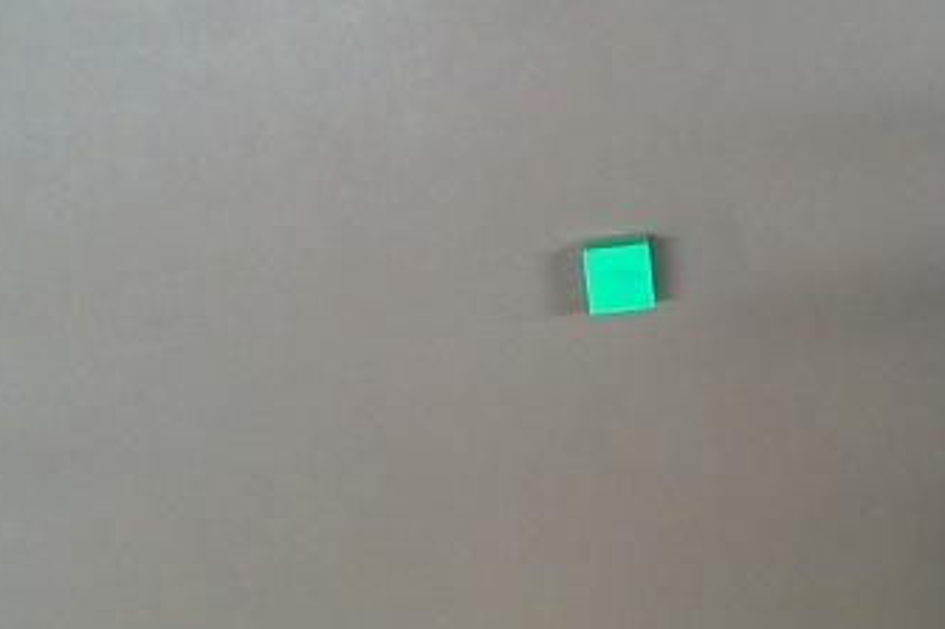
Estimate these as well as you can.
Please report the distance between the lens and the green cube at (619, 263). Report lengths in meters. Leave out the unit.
0.585
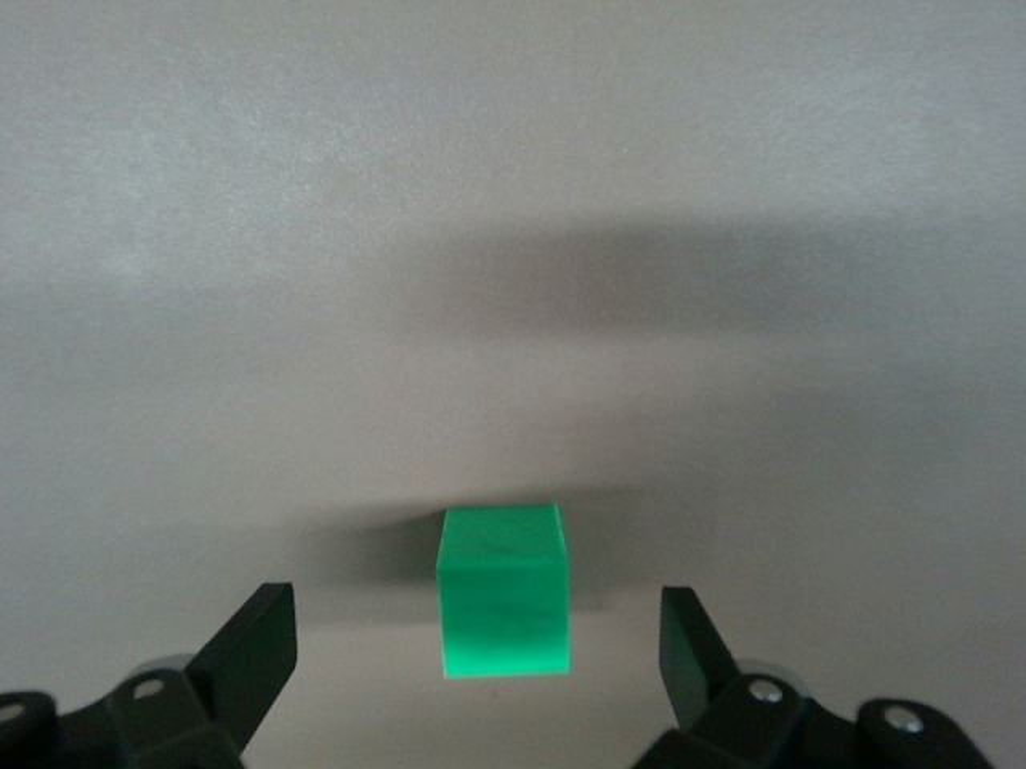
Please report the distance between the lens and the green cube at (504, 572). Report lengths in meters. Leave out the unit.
0.156
